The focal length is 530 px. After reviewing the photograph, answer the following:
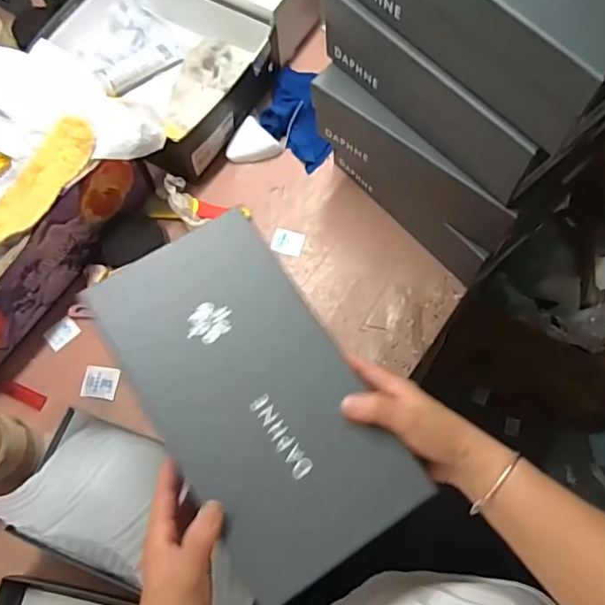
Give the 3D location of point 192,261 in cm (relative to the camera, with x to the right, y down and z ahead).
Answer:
(-9.3, -3.4, 46.0)

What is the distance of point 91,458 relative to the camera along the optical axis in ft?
1.957

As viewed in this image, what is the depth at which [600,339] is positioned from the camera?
3.288 ft

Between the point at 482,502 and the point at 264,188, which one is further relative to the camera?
the point at 264,188

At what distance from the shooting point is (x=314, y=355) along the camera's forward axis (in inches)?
17.32

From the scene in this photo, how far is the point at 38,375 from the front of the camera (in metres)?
0.745

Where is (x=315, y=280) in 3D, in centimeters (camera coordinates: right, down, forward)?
(1.9, -3.0, 76.8)

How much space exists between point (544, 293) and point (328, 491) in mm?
852

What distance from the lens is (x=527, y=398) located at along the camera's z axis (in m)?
1.314

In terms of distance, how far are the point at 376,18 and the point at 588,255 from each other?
79.3cm

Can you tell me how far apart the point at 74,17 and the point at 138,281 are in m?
0.643

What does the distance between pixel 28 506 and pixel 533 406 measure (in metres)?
1.163

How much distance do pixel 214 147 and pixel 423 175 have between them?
1.039 ft

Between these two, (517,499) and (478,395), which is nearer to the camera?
(517,499)

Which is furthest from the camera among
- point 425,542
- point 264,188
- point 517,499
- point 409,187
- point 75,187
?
point 264,188

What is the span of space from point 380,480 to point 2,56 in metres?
0.718

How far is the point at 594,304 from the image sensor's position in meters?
1.106

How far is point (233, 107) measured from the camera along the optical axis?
831mm

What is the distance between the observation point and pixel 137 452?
2.000 ft

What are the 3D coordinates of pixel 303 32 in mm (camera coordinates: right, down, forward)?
(4, -432, 897)

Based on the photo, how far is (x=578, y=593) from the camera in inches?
13.44

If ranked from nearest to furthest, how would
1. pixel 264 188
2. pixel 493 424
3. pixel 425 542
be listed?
pixel 425 542 < pixel 264 188 < pixel 493 424

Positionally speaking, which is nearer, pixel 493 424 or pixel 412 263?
pixel 412 263
